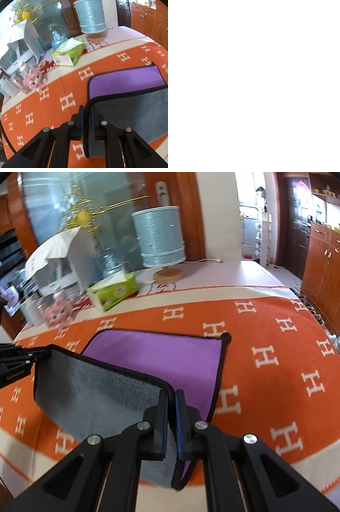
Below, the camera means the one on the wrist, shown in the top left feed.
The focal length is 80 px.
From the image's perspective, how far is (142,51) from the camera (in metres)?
0.282

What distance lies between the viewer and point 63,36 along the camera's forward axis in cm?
36.5

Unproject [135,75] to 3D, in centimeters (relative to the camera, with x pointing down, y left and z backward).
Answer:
(-3.0, -16.7, -21.9)

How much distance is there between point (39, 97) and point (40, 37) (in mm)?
429

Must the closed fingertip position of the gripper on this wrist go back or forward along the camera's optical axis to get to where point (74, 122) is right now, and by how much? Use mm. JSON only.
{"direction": "back", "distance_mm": 46}

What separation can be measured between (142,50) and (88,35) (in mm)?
317

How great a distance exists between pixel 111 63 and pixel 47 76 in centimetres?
26.6

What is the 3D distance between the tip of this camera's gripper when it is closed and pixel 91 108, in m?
0.016

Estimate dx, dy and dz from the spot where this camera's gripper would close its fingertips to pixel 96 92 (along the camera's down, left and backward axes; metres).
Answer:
(-0.016, -0.032, -0.090)

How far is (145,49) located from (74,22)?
1.648ft

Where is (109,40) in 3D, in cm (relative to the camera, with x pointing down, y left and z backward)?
(-23.4, -13.5, -37.0)

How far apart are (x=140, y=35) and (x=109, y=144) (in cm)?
62.7

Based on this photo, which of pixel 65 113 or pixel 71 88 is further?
pixel 71 88

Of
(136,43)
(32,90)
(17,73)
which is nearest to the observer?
(17,73)

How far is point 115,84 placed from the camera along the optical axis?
8.66 inches

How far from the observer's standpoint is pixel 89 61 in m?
0.303

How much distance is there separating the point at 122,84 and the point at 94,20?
30.1 centimetres

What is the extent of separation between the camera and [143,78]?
8.08 inches

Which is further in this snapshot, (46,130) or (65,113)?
(65,113)

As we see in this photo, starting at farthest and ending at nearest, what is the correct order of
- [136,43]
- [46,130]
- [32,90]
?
[136,43], [32,90], [46,130]

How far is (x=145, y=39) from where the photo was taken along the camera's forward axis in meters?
0.336

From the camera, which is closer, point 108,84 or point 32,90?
point 108,84

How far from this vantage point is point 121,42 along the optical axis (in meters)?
0.343

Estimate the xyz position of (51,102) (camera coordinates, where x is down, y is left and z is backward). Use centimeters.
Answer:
(6.1, 10.7, -24.1)

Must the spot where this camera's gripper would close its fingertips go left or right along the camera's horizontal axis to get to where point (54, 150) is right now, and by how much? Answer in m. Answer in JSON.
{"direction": "left", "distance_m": 0.025}

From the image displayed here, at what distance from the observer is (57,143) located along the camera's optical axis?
49 mm

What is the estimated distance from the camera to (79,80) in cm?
26.3
